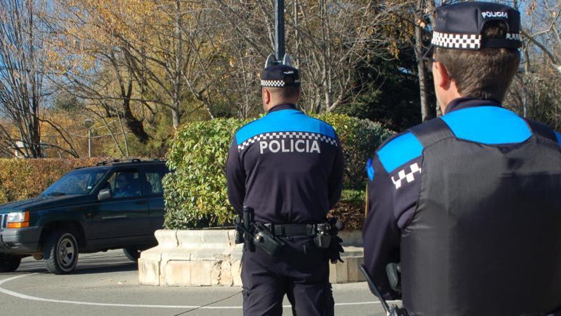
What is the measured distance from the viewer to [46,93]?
2602 cm

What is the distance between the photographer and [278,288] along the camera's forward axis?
423 centimetres

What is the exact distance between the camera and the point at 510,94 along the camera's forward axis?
27.6m

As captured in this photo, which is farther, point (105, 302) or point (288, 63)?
point (105, 302)

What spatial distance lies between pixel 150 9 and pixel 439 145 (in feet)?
64.7

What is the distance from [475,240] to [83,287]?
903 centimetres

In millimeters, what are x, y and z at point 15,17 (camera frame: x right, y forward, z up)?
(-9410, 25500, 4983)

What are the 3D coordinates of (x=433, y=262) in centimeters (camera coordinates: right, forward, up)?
(47, 219, -32)

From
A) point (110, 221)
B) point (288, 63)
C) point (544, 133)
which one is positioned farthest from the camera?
point (110, 221)

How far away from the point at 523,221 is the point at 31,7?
81.8 ft

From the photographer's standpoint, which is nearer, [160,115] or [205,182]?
[205,182]

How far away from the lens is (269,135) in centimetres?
443

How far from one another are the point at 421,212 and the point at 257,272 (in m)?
2.18

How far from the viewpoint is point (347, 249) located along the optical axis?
9758 mm

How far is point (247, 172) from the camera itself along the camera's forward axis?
14.6 ft

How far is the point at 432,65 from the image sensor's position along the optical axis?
8.04ft

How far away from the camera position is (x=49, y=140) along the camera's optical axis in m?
38.2

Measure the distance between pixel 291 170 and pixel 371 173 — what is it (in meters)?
1.98

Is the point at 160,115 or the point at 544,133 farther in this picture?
the point at 160,115

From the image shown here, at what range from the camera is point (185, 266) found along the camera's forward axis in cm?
967

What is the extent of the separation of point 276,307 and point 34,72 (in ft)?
76.5

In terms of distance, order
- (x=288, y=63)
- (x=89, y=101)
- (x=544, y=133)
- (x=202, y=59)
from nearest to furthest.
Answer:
(x=544, y=133) < (x=288, y=63) < (x=202, y=59) < (x=89, y=101)

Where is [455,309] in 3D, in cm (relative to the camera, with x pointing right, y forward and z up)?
(53, 217, -46)
